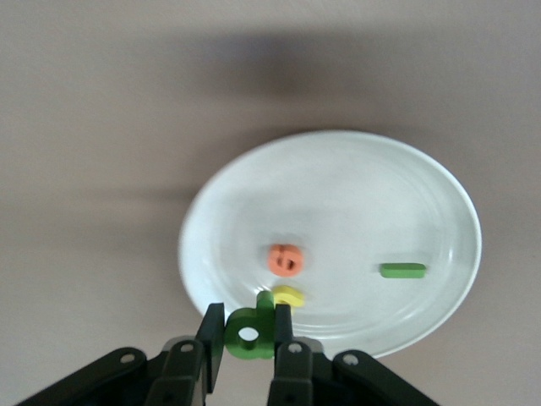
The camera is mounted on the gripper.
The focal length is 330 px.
(1) Estimate the distance between the camera and the round cream-beige plate at x=439, y=203. I need it in cm. Use a full sentence.
Solution: In this image, the depth of the round cream-beige plate at x=439, y=203 is roughly 20.9 cm.
(2) I want to know how far the point at x=420, y=38 is from the camera. I need it in cm. Use a full sentence.
Solution: From the viewpoint of this photo, the point at x=420, y=38 is 17.1 cm away.
(3) Could you work out the distance between the point at x=474, y=39 and the round cream-beige plate at x=439, y=203, in cm? Use a full sentence.
Solution: The distance of the point at x=474, y=39 from the round cream-beige plate at x=439, y=203 is about 9.4 cm.
(4) i need the depth for the point at x=474, y=39
I need it in cm. Use a full sentence.
Solution: From the viewpoint of this photo, the point at x=474, y=39 is 16.9 cm away.
(5) How far does the point at x=422, y=25 lie from the point of view of this shot, in cm? Use a full sentence.
Solution: The distance from the camera to the point at x=422, y=25 comes out to 16.8 cm.
(6) I'd like the distance from the camera to the point at x=179, y=309. I need it in cm. Use a full sentence.
Solution: The image puts the point at x=179, y=309 at a depth of 28.6 cm.
(7) Given 49 cm, is the point at x=453, y=206 nearer the camera than that?
Solution: yes
(8) please estimate depth for the point at x=301, y=143
I need it in cm. Use a full sentence.
Solution: In this image, the depth of the point at x=301, y=143 is roughly 18.9 cm.
